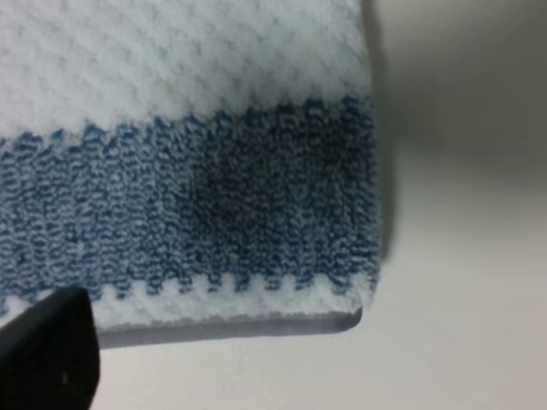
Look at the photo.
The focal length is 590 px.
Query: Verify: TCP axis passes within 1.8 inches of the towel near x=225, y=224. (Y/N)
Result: Y
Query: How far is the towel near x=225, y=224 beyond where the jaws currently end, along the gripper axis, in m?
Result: roughly 0.037 meters
